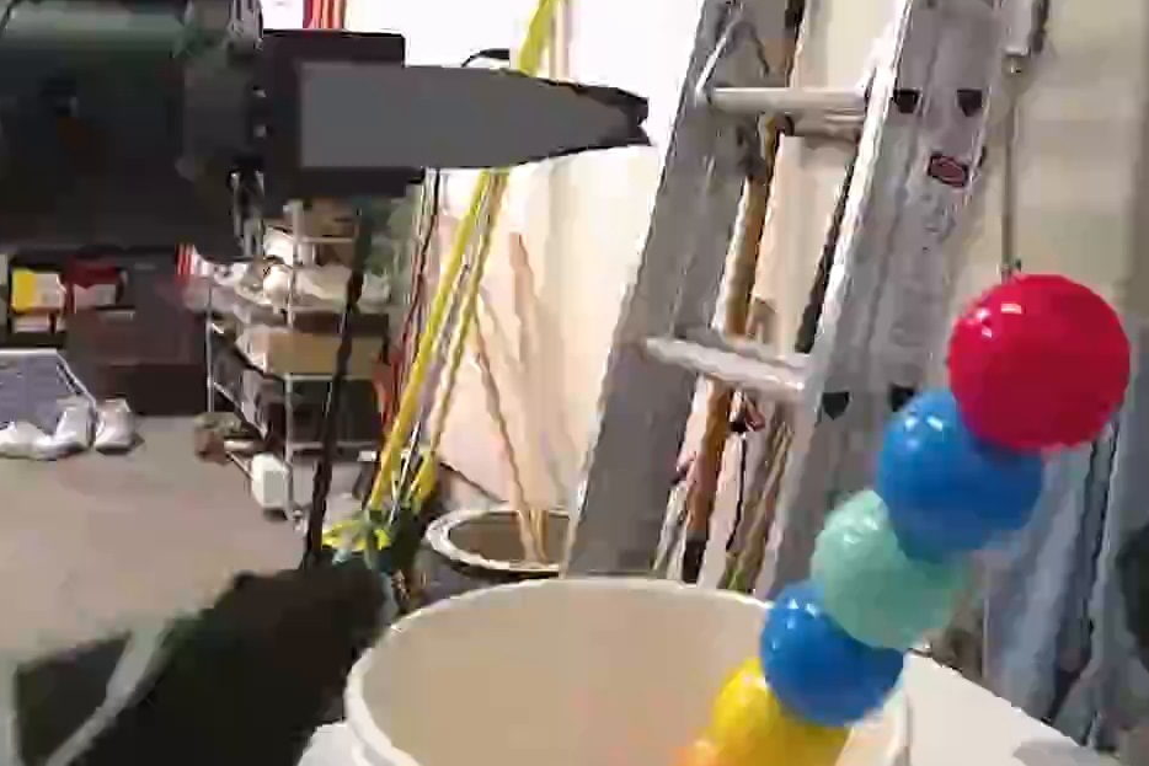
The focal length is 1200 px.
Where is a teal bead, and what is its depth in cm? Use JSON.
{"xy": [880, 594], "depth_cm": 12.9}
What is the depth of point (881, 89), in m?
1.15
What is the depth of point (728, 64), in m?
1.45
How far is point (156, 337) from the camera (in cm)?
431.3
